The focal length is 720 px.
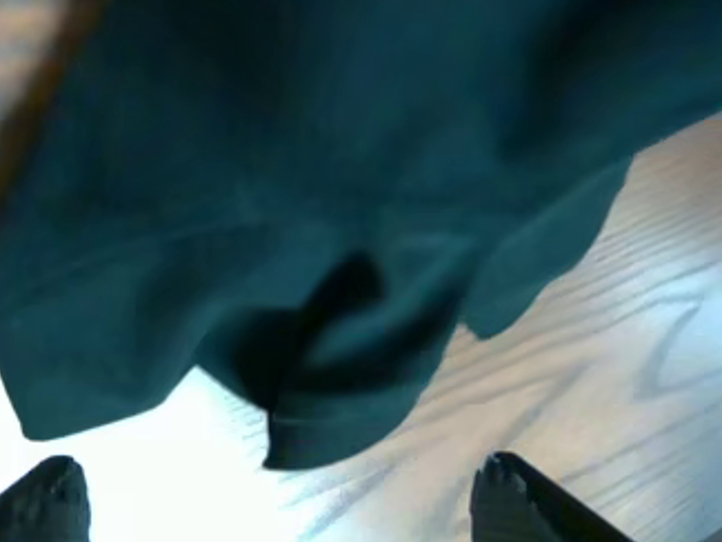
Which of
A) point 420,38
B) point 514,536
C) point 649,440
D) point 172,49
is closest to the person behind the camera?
point 514,536

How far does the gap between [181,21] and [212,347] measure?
0.361ft

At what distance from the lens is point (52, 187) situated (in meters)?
0.207

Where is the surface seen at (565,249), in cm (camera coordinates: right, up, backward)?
(8.9, 1.0, -33.0)

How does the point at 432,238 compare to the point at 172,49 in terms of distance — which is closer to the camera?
the point at 172,49

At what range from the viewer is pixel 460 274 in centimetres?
28.0

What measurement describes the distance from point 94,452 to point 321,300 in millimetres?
97

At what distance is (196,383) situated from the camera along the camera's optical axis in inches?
10.39

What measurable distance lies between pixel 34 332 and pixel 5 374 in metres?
0.016

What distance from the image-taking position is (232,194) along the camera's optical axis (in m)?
0.226

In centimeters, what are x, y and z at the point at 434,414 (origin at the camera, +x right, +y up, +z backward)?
(3.1, -6.3, -33.0)

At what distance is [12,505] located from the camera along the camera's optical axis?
7.4 centimetres

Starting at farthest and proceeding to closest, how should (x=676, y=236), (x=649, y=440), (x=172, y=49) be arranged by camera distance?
(x=649, y=440)
(x=676, y=236)
(x=172, y=49)

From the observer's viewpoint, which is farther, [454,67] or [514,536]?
[454,67]

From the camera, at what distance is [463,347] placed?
1.075ft

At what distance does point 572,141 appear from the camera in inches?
10.21

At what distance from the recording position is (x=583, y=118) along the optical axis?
25.5 cm

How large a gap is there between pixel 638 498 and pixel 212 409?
0.897 ft

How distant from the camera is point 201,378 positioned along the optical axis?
26.5 centimetres

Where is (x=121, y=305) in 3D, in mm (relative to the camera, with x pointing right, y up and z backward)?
(-76, -11, -223)

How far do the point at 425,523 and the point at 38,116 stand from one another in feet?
0.814

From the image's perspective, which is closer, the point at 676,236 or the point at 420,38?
the point at 420,38

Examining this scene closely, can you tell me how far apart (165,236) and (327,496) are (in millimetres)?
146
